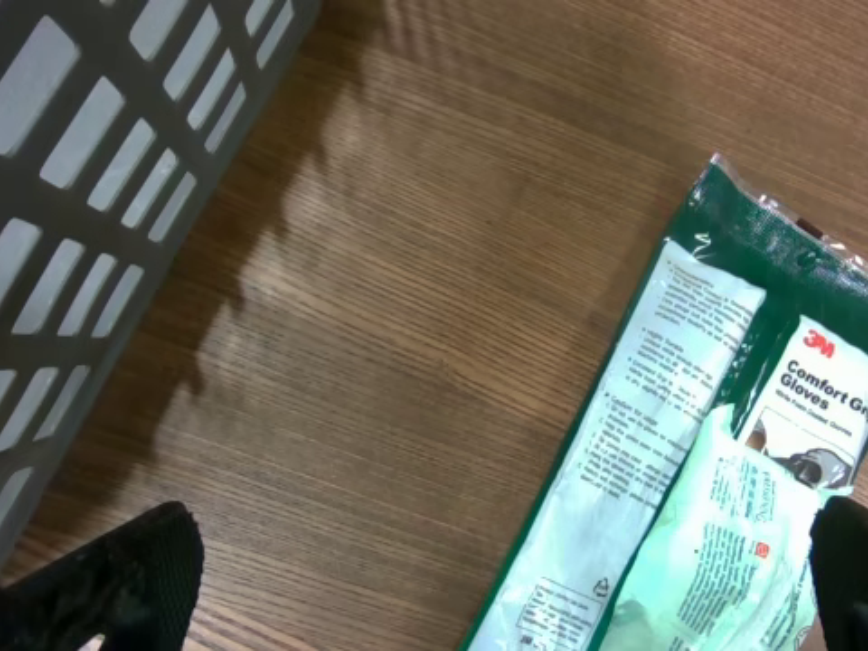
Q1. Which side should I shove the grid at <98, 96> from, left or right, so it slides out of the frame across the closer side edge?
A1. right

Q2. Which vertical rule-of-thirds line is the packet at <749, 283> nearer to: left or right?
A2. right

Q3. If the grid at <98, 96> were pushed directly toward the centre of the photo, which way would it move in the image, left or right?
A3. right

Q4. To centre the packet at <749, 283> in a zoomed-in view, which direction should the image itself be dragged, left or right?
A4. left

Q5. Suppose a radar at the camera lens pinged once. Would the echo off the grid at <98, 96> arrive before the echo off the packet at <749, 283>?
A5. yes

